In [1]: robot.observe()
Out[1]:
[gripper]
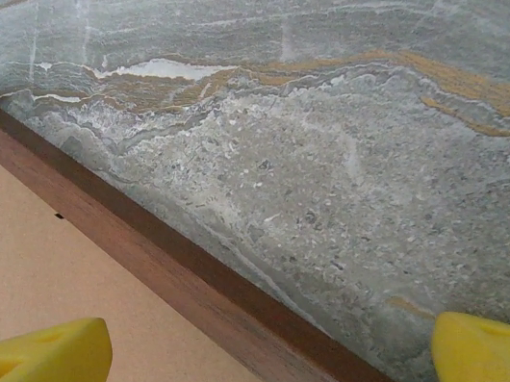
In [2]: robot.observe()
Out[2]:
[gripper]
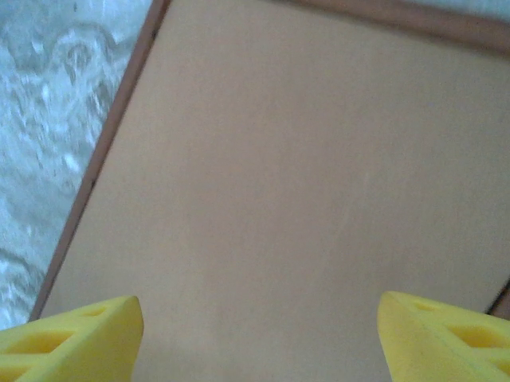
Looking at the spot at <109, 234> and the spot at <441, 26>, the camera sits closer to the spot at <441, 26>.
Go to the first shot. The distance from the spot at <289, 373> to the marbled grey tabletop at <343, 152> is 62 mm.
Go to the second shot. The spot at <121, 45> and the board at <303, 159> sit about 237 mm from each other.
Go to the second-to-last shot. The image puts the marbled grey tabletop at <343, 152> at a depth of 106 mm.
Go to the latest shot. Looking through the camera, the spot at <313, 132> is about 211 mm away.
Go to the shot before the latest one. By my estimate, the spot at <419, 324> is 97 mm from the camera.
